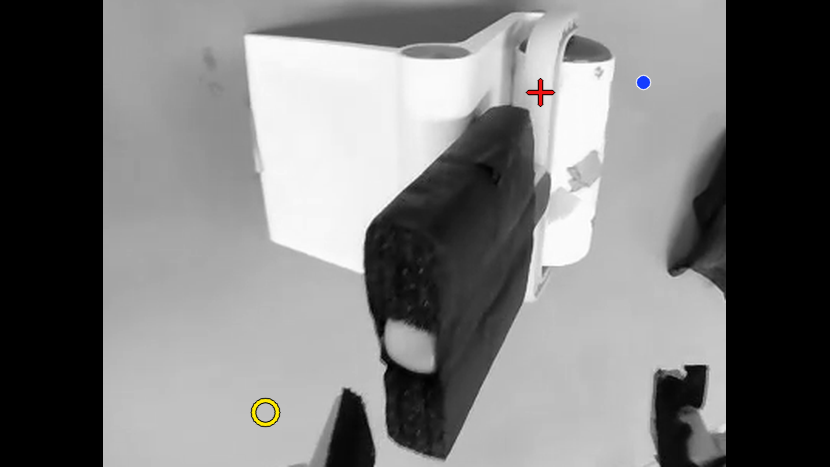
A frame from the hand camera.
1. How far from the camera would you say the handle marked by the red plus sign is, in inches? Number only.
7.8
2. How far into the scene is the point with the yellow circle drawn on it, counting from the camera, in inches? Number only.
13.2
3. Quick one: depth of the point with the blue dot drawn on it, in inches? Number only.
11.4
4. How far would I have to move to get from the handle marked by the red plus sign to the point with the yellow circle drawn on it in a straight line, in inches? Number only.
10.1
